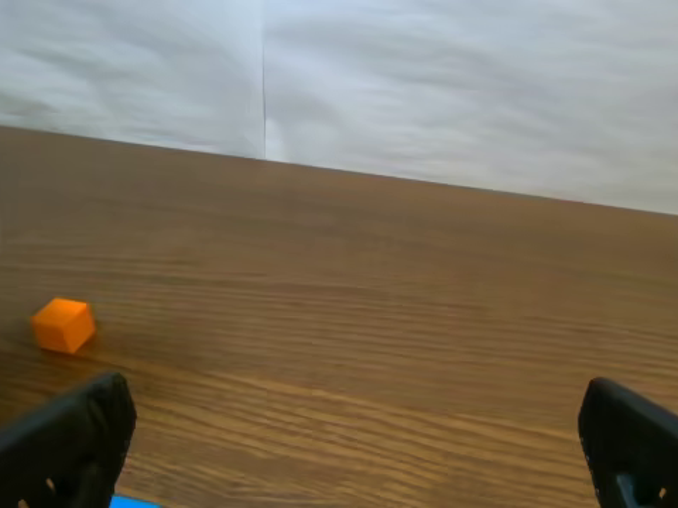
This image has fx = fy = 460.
Can you tell if the spot at (673,167) is closer to the camera than the spot at (380,472)? Return a boolean.
=> false
Taking 230 mm as the threshold, is the spot at (554,64) beyond it from the camera? Return a boolean.
=> true
I want to know how far the spot at (13,222) is from the camera. Roughly is fine.
=> 481 mm
What's the camera's distance to the spot at (12,474)? Roughly is fine.
=> 68 mm
What's the distance from my viewpoint to the spot at (554,192)? Roughly is fine.
=> 603 mm
How far into the scene is the spot at (540,208), counting from the camera? Roughly is fine.
=> 580 mm
Distance, the spot at (554,64) to the spot at (673,167)? Roughly is fine.
=> 202 mm
How far is the spot at (13,222) to the spot at (540,208)? Roughly is fine.
=> 598 mm
